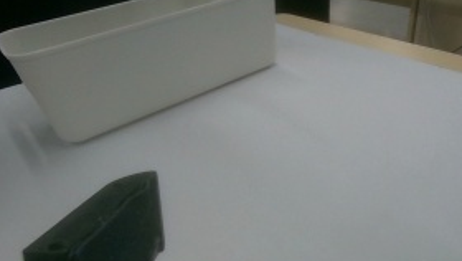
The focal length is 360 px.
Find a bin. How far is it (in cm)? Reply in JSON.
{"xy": [139, 56], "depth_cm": 34.3}
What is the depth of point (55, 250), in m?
0.057
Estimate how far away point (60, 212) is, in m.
0.275
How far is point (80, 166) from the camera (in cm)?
32.1
